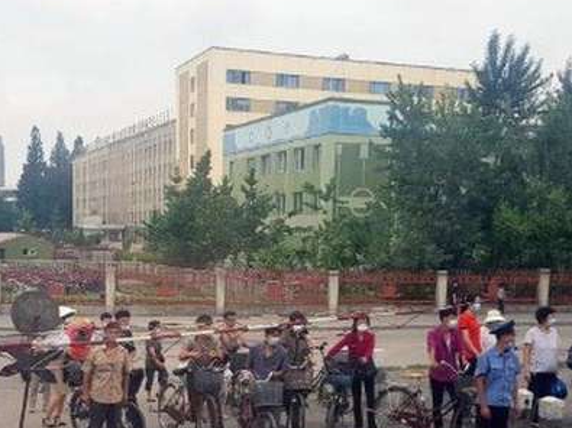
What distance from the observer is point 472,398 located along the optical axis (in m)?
10.1

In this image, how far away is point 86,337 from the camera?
11.1 metres

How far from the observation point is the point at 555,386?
10.9 m

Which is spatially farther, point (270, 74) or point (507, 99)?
point (270, 74)

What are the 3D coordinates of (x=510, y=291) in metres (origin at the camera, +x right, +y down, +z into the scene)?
(8.05, 2.79, 30.16)

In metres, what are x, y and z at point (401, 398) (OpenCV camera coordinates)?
(1.50, 2.40, 10.83)

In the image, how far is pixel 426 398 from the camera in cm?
1277

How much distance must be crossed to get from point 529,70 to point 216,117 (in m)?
39.9

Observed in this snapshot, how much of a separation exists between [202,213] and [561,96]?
16.9 m

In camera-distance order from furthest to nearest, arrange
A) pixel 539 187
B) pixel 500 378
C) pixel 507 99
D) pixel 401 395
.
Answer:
pixel 507 99, pixel 539 187, pixel 401 395, pixel 500 378

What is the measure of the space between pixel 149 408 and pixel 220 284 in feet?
53.8

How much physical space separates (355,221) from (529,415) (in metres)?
22.8

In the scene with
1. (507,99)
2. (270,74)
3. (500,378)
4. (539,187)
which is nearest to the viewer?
(500,378)

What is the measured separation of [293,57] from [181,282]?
4865 cm

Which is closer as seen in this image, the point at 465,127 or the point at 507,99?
the point at 465,127

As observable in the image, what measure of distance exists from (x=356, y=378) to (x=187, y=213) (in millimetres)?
30774

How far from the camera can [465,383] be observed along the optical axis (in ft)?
33.2

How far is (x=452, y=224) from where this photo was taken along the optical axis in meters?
29.6

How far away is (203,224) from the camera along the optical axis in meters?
39.2

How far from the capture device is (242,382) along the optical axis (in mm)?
10100

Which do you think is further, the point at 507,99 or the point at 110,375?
the point at 507,99

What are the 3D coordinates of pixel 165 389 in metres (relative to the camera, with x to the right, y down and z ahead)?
(-1.67, 2.44, 11.43)

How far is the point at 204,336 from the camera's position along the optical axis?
10.4m
